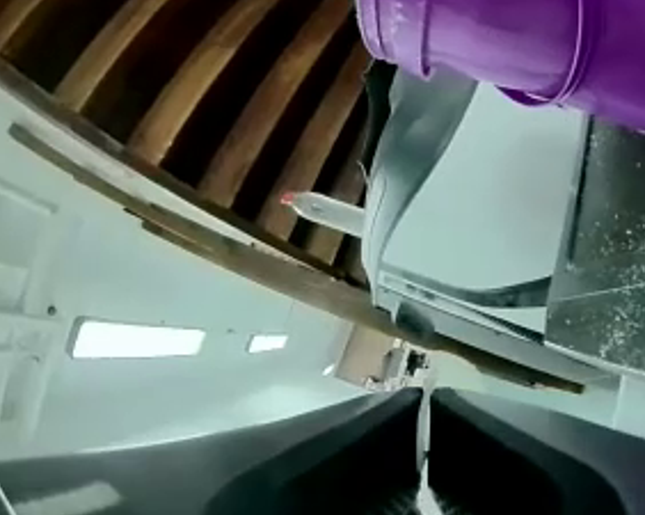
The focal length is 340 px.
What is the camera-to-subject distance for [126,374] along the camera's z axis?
8.334 feet

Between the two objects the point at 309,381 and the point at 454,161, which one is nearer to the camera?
the point at 454,161

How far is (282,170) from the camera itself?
4.778ft

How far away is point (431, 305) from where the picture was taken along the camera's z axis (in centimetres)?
65.2

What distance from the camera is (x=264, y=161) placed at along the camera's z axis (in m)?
1.31

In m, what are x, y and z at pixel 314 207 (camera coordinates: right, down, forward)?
(-0.021, -0.116, 0.815)

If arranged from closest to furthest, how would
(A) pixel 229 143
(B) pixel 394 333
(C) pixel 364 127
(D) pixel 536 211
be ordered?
(D) pixel 536 211 < (A) pixel 229 143 < (B) pixel 394 333 < (C) pixel 364 127

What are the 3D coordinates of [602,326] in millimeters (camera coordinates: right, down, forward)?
(133, 38, 132)

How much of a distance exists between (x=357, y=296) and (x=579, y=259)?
1394mm

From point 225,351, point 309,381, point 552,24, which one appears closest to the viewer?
point 552,24

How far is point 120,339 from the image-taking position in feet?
6.07

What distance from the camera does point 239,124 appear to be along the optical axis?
1.28 m

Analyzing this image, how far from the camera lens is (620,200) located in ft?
0.47

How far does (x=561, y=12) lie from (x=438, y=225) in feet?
1.23

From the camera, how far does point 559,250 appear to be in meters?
0.21

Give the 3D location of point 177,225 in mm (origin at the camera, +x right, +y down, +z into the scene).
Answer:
(-643, -131, 1564)

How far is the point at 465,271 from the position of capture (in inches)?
19.72

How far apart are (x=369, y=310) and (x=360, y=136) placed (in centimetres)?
84.8

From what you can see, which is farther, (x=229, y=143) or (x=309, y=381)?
(x=309, y=381)

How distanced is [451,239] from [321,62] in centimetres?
120.4

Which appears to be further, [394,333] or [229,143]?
[394,333]

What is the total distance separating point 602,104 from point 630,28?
4.7cm

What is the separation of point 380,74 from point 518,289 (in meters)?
0.42
